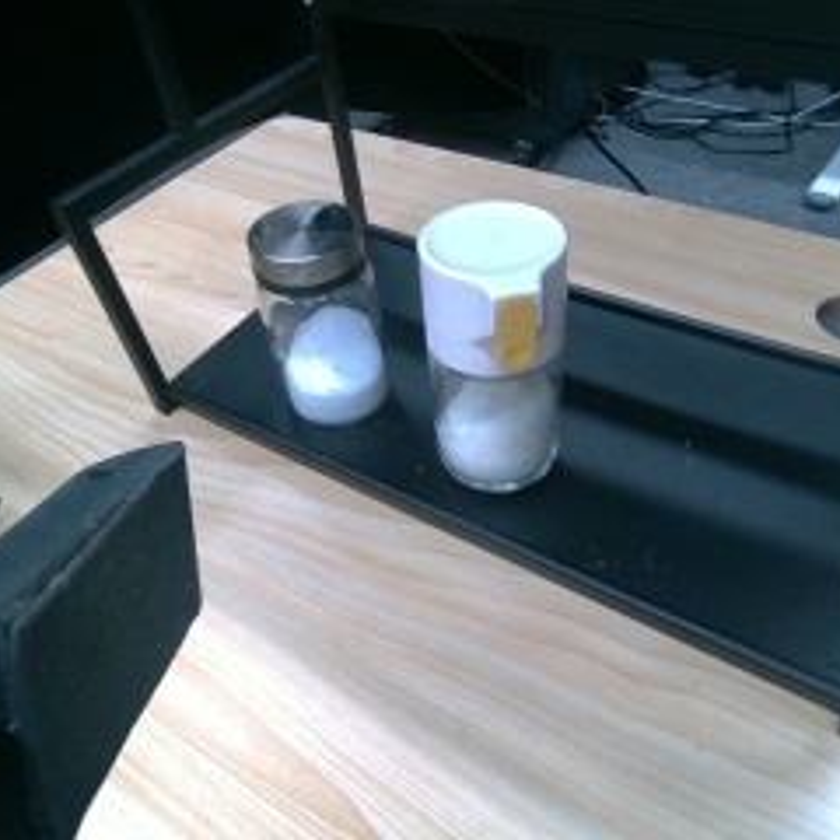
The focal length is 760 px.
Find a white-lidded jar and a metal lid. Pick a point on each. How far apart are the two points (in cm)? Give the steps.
White-lidded jar: at (491, 246), depth ≈ 29.6 cm
Metal lid: at (306, 239), depth ≈ 35.3 cm
Difference across the image ≈ 8.4 cm
Depth difference = 35.3 − 29.6 = 5.7 cm
Straight-line distance = √(difference across the image² + depth difference²) = √(8.4² + 5.7²) = 10.2 cm
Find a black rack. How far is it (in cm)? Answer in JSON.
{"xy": [687, 516], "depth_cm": 35.8}
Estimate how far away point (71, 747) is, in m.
0.07
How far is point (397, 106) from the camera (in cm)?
181.4
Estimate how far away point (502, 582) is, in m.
0.36
